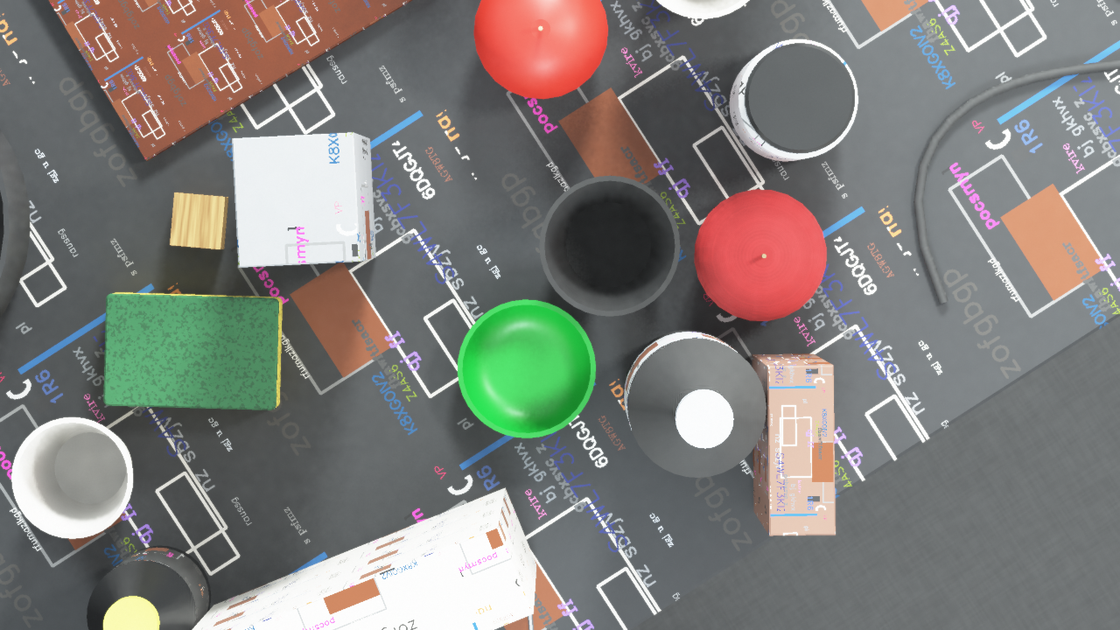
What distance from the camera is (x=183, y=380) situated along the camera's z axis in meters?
2.383

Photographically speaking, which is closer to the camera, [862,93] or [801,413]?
[801,413]

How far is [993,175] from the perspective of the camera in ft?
7.925

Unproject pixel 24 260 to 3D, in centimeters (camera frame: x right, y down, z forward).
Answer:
(-31.8, -3.2, 240.9)

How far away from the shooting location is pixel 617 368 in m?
2.418

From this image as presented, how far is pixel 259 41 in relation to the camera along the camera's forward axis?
240.3 centimetres

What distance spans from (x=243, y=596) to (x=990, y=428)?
0.968m

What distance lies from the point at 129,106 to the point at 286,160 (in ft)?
0.708

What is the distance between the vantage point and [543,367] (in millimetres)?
2414

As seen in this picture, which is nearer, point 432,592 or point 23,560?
point 432,592

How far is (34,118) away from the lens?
241.5 centimetres

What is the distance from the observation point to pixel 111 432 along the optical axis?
2326mm

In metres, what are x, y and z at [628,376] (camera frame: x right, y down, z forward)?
(0.040, 0.036, 2.349)

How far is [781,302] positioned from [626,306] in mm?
91

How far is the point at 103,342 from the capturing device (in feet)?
7.933

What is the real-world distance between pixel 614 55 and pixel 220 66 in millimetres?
234
